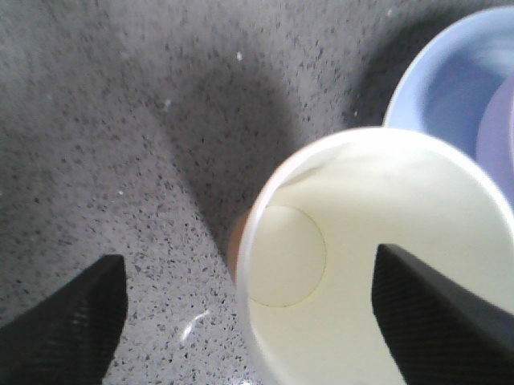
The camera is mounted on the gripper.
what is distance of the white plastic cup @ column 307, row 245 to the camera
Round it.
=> About 9 inches.
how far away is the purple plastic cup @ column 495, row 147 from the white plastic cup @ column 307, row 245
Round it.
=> About 5 inches.
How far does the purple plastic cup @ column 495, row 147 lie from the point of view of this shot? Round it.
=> About 9 inches.
